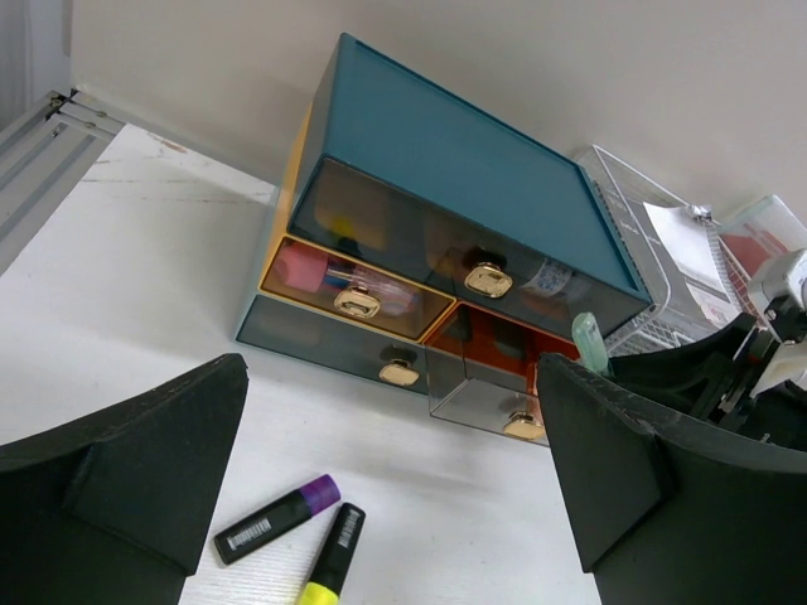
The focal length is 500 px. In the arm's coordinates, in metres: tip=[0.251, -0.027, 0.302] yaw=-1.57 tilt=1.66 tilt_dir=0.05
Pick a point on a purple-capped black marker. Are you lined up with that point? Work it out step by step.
Purple-capped black marker: at (267, 523)
Where the gripper would land if it went straight down: (187, 604)
Gap right in the picture ~ 0.041 m
Gap up in the picture ~ 0.058 m
Picture right, in the arm's axes = (cos(yaw), sin(yaw)) = (cos(-1.57), sin(-1.57)) = (0.001, -1.000)
Picture up, in the arm's axes = (-sin(yaw), cos(yaw)) = (1.000, 0.001)
Move = gap right * picture right + gap up * picture up = 0.041 * (0.001, -1.000) + 0.058 * (1.000, 0.001) = (0.058, -0.041) m
Target = tip + move = (0.251, -0.027) + (0.058, -0.041) = (0.309, -0.068) m
Distance to move = sqrt(0.058**2 + (-0.041)**2) = 0.071 m
Lined up (within 0.02 m)? 0.071 >= 0.02, so no
